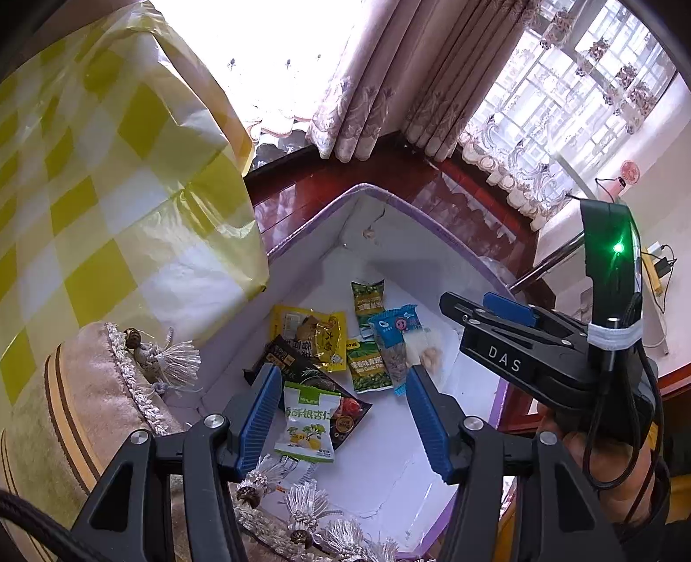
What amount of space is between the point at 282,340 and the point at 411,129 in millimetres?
1458

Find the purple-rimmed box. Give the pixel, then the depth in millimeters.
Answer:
[390, 202], 298 millimeters

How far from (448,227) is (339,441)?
118.7cm

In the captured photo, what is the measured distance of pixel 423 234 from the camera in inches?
12.22

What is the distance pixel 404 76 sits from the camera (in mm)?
791

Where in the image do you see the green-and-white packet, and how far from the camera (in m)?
[307, 424], 0.246 m

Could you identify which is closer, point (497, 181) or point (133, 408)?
point (133, 408)

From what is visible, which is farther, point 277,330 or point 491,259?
point 491,259

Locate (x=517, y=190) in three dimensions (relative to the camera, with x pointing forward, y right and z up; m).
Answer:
(1.310, 1.009, 0.550)

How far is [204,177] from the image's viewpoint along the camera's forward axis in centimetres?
17.8

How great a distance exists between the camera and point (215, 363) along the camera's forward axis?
21.9cm

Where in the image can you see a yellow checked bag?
(117, 193)

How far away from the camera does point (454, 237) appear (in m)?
0.294

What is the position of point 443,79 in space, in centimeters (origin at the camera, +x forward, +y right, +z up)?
(99.0, 47.3, 98.4)

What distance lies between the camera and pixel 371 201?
1.000 feet

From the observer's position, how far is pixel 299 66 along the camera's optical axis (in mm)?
737

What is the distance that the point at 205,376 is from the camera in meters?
0.208

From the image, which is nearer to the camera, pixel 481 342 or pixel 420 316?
pixel 481 342

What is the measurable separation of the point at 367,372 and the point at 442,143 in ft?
4.619

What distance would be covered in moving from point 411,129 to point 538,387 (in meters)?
1.552
